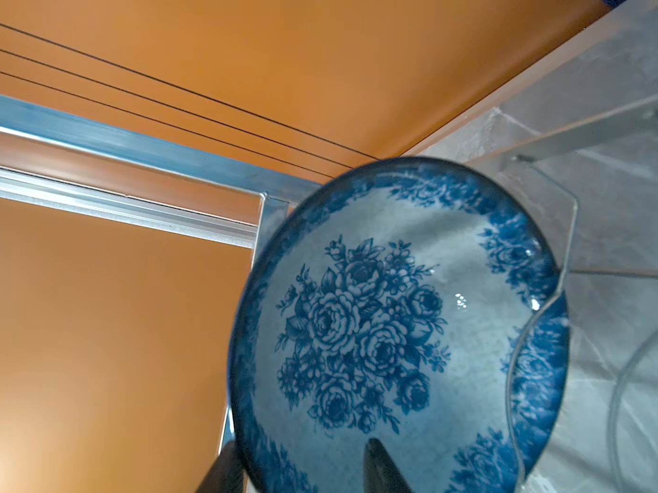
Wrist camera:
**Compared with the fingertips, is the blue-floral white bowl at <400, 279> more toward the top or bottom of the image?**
Top.

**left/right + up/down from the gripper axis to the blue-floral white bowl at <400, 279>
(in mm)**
Right: 35 millimeters / up: 33 millimeters.

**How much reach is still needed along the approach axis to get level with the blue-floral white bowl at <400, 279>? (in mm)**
Roughly 45 millimeters.

